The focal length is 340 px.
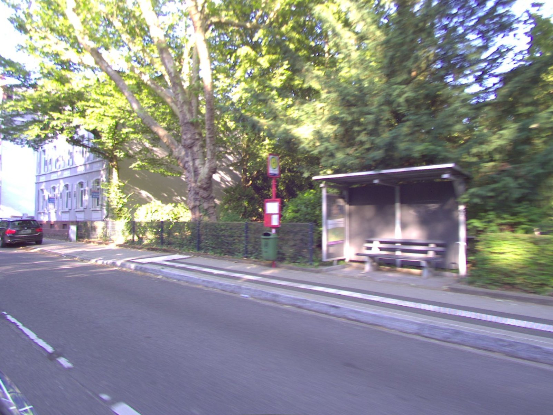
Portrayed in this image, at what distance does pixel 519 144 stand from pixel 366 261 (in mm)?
4519

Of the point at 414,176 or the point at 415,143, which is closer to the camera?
the point at 415,143

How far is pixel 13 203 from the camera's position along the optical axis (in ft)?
128

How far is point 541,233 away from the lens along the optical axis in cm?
692

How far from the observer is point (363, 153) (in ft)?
28.7

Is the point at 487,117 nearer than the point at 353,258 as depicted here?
Yes

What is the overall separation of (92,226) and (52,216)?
473 inches

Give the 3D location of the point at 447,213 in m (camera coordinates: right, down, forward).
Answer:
(3.99, 0.13, 8.11)

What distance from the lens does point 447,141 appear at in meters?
7.04

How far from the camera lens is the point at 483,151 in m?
7.61

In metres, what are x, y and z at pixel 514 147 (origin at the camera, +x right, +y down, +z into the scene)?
(4.95, -1.21, 7.26)

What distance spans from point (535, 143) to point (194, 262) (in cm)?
922

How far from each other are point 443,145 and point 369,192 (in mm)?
2891

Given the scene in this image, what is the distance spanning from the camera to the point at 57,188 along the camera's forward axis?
90.0ft

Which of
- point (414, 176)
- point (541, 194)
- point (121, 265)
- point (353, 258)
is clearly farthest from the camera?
point (121, 265)

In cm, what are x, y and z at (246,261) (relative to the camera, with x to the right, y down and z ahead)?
(-89, 154, 1019)

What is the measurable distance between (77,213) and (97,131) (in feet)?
26.4

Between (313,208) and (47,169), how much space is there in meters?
27.2

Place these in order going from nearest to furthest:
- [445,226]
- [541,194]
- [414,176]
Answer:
1. [541,194]
2. [445,226]
3. [414,176]

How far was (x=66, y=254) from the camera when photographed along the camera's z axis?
44.7 ft

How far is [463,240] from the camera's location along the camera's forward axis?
6.72m

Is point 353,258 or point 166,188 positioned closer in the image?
point 353,258

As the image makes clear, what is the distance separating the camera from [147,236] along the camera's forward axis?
14.8 metres
